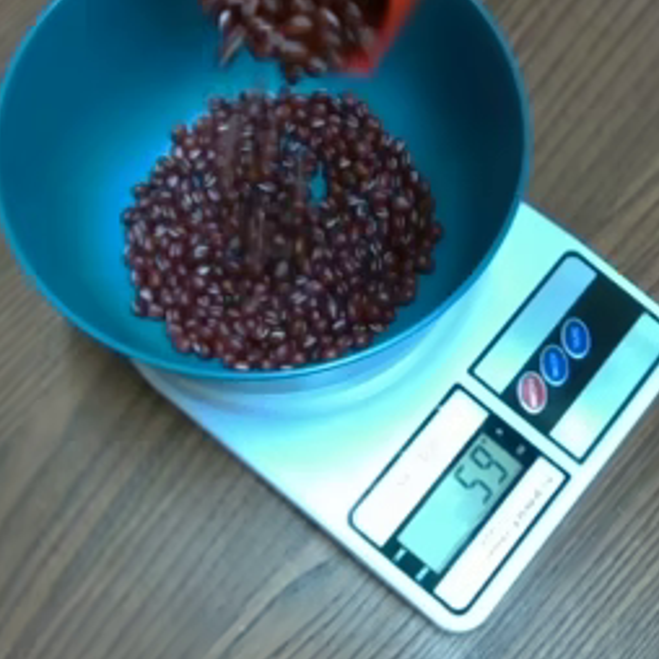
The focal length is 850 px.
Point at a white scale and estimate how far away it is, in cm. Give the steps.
Position in the image: (434, 447)
Edge pixels: (300, 506), (543, 219)
Size in pixels = sqrt((543 - 300)**2 + (506 - 219)**2) = 376 px
Physical size ~ 14.9 cm
Depth = focal length * physical size / size in pixels = 850 * 14.9 / 376 = 33.7 cm
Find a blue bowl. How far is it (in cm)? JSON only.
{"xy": [118, 76], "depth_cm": 30.2}
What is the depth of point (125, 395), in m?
0.341
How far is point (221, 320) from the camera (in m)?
0.299
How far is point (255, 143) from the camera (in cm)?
32.3
